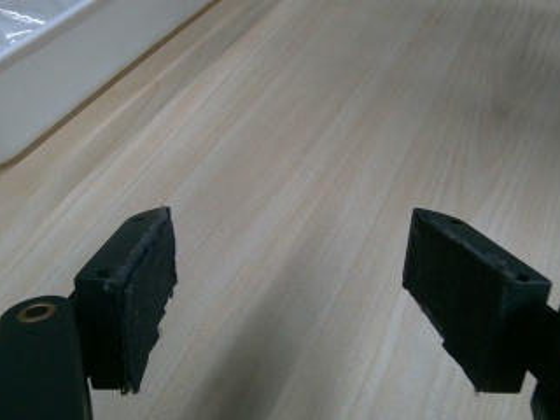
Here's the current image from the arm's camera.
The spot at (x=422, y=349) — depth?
15.3 cm.
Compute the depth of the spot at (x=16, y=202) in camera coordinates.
15.5 cm.
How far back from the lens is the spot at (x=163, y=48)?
21.1 cm.
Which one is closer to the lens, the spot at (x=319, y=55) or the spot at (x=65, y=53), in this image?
The spot at (x=65, y=53).
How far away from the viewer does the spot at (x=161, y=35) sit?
20.2 cm.
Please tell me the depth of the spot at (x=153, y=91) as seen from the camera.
19.5 cm.
